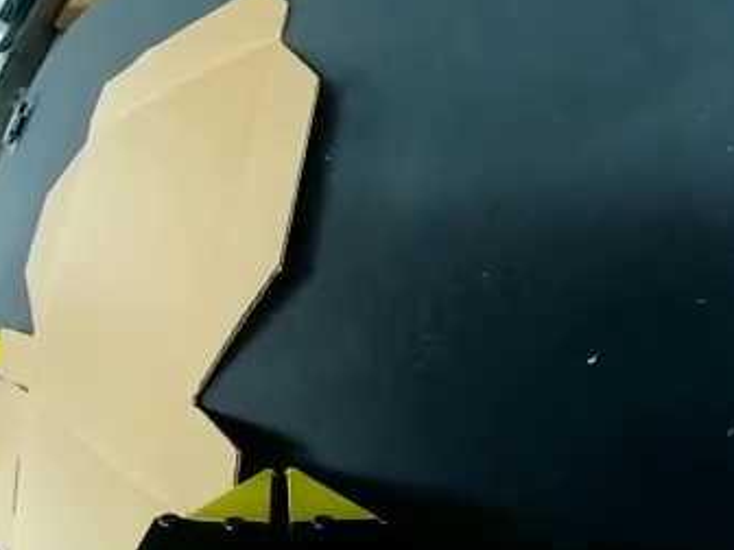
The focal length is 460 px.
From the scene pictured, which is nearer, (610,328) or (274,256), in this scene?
(610,328)

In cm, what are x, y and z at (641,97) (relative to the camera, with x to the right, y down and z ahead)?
(6.4, -4.0, 8.6)

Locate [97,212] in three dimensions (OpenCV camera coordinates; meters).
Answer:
(-0.146, -0.036, 0.219)

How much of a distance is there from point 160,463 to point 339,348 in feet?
0.270

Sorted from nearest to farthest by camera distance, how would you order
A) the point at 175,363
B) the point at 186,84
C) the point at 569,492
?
1. the point at 569,492
2. the point at 175,363
3. the point at 186,84

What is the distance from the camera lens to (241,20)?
0.608ft

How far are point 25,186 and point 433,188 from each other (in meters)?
0.457

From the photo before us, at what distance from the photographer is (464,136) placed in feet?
0.360

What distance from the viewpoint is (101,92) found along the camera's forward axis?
29.1 centimetres

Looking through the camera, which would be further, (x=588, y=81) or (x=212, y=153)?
(x=212, y=153)

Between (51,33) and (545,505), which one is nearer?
(545,505)

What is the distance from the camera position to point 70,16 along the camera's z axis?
1.509 m

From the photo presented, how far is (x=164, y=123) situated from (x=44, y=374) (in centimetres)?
16.1

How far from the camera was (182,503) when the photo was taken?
0.126m

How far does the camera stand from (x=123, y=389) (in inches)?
6.34

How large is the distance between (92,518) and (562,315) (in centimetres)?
19.8

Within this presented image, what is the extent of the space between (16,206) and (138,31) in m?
0.249

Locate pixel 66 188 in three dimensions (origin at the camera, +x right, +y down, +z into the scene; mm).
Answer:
(-202, -63, 262)

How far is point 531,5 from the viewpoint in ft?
0.350

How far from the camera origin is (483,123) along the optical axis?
0.108 meters

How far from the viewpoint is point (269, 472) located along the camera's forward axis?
3.99 inches

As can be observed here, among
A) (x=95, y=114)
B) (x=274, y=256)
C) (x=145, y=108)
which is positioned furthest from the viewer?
(x=95, y=114)

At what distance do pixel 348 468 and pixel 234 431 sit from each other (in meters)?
0.041
